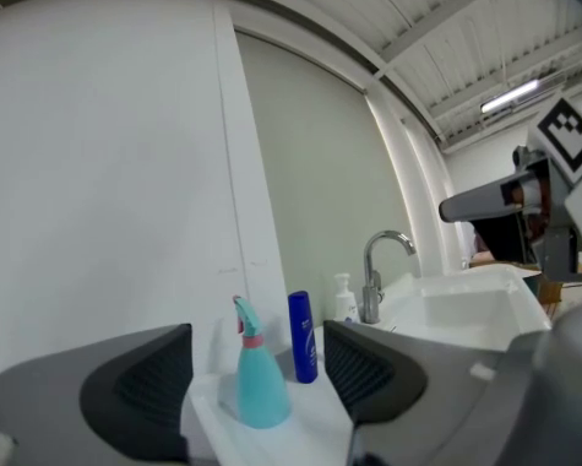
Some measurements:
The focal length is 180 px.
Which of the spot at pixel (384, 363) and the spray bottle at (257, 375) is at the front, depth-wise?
the spot at pixel (384, 363)
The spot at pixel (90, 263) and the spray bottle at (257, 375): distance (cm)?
~32.2 centimetres
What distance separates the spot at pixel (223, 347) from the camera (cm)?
~29.4 centimetres
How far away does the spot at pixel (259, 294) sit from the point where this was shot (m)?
~0.365 metres
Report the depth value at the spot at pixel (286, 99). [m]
~0.840 metres
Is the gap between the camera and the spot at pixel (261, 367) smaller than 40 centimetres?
yes
